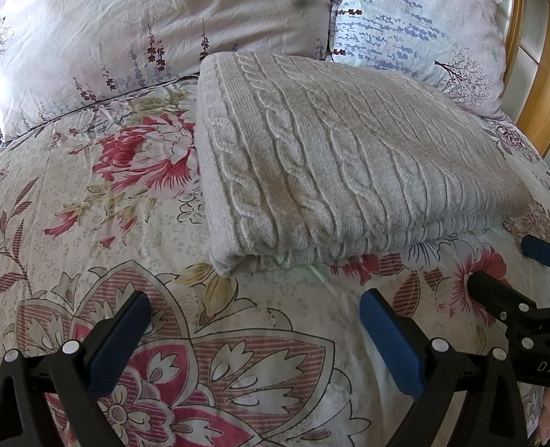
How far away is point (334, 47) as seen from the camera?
275mm

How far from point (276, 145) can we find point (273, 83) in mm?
52

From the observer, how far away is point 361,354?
0.094 m

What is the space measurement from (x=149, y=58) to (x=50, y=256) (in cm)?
23.0

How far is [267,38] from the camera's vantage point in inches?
9.42

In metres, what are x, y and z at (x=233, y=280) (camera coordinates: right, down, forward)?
(-0.020, 0.028, 0.118)

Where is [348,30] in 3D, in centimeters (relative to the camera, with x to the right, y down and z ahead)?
(10.3, -25.6, 25.1)

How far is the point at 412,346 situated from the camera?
0.064m

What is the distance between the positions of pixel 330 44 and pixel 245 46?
124 millimetres

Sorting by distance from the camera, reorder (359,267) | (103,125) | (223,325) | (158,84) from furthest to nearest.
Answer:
1. (158,84)
2. (103,125)
3. (359,267)
4. (223,325)

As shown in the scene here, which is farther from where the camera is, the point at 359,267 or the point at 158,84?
the point at 158,84

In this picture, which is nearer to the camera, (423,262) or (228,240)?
(228,240)

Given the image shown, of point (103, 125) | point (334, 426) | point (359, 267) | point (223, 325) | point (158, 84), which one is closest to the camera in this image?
point (334, 426)

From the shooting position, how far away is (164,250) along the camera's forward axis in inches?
4.81

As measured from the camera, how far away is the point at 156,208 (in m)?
0.141

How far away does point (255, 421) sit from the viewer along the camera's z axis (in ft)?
0.254

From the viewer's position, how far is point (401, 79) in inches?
8.05

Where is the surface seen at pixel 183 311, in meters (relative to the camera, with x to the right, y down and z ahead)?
(-0.042, 0.041, 0.105)

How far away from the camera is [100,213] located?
13.7 cm

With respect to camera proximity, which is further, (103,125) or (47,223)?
(103,125)

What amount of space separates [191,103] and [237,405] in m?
0.257

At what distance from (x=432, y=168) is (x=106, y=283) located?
0.184m

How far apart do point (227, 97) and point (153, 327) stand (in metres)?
0.128
